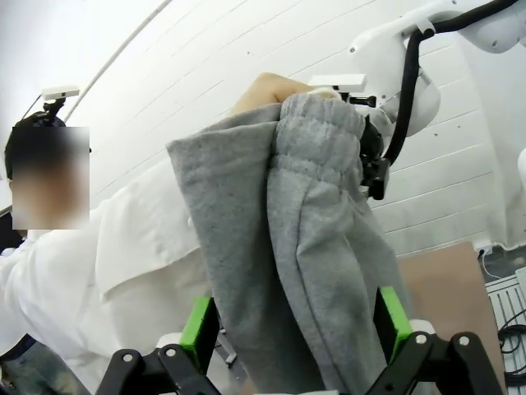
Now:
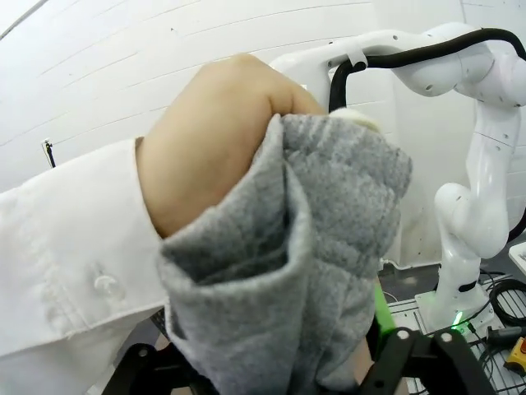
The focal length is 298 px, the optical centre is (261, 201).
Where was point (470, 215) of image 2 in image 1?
out of view
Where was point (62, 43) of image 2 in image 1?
[147, 85]
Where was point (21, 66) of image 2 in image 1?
[112, 112]
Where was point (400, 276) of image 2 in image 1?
[509, 257]
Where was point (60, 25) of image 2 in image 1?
[140, 70]
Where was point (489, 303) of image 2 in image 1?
out of view
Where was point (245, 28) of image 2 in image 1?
[314, 37]
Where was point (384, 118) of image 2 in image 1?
[467, 96]
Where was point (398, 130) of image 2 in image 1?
[482, 105]
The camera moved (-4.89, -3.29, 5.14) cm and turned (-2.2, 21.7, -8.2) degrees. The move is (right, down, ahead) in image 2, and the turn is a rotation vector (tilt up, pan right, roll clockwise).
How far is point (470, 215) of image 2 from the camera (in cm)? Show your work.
In image 1: out of view, so can't triangulate
Depth by eye ≈ 53.2 cm
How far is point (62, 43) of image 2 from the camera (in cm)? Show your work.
In image 1: (147, 85)
Lens distortion: too large to triangulate
Depth by eye ≈ 151.4 cm
